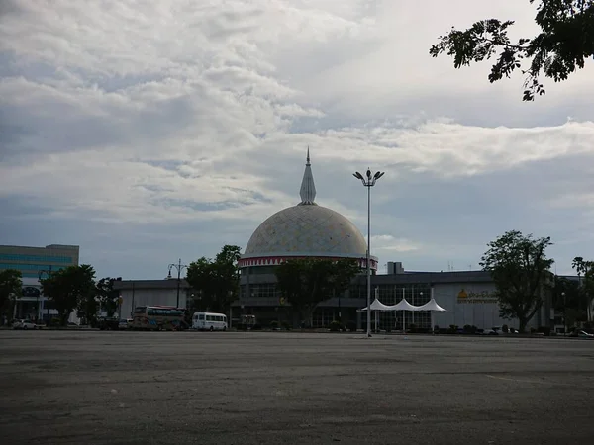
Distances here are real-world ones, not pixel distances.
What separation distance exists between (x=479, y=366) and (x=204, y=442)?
12.2 m

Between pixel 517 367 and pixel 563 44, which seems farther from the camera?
pixel 517 367

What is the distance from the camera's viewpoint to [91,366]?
14.7 meters

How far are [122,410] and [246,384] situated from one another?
3.50 metres

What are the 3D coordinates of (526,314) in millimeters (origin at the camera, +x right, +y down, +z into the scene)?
(26828, 10836, 74750)

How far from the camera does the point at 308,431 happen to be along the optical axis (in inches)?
282

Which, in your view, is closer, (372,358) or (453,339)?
(372,358)

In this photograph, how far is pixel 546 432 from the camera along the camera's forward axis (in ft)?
24.3

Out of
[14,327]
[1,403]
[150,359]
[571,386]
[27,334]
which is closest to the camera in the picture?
[1,403]

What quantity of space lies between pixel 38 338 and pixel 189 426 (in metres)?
27.3

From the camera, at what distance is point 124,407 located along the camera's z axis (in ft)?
28.2

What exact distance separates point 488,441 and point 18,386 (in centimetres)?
784

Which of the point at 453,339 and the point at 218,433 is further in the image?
the point at 453,339

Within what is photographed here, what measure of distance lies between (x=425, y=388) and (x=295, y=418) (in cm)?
424

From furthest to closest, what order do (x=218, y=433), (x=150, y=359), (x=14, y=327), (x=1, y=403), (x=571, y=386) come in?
(x=14, y=327) → (x=150, y=359) → (x=571, y=386) → (x=1, y=403) → (x=218, y=433)

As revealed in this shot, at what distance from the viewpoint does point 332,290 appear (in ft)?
260

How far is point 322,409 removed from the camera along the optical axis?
8711mm

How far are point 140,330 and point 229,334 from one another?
1588 cm

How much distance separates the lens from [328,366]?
1606cm

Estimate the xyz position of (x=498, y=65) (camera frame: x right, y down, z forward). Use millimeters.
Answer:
(2859, -2227, 9062)

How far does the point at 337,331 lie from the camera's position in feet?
237

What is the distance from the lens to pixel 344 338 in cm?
4294

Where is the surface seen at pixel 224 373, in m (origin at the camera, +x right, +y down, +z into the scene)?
(-1.54, 3.20, 13.55)
